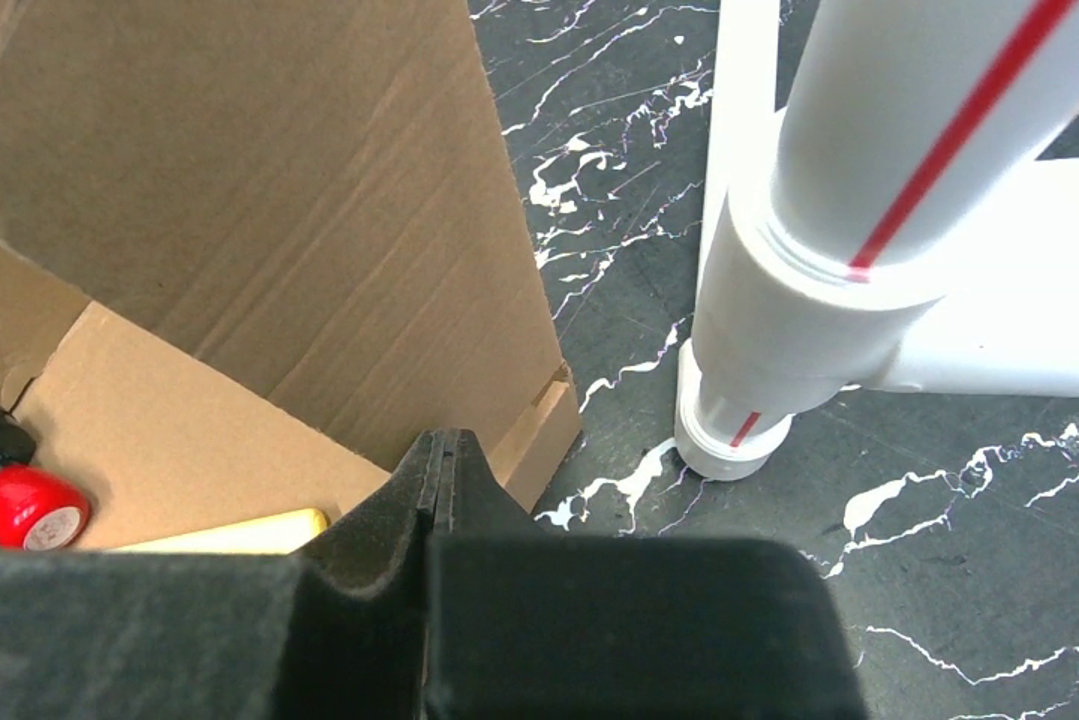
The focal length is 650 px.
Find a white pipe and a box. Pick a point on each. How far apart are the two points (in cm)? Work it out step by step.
White pipe: at (807, 311), depth ≈ 8.7 cm
Box: at (242, 300), depth ≈ 7.5 cm
Gap across the image ≈ 7.1 cm
Depth gap = 8.7 − 7.5 = 1.2 cm
Straight-line distance = √(gap across the image² + depth gap²) = √(7.1² + 1.2²) = 7.2 cm
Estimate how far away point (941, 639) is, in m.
0.212
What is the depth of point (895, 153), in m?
0.062
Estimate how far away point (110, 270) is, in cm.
6.0
